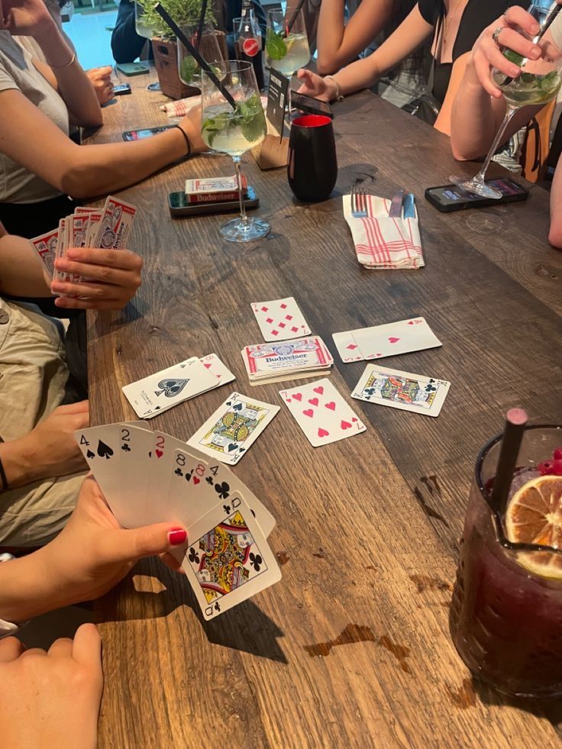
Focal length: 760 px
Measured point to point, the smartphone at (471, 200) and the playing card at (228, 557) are 59.3 cm apart.
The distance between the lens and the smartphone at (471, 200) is 91.2 cm.
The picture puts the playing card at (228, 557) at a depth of 49.1 cm.
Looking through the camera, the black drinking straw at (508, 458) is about 41.0 cm away.
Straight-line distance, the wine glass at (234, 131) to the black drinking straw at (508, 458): 58.1 cm.
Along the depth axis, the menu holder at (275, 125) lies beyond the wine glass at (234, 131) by 18.9 cm.
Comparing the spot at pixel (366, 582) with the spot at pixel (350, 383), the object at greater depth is the spot at pixel (350, 383).
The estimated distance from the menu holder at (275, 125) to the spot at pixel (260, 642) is 75.5 cm.
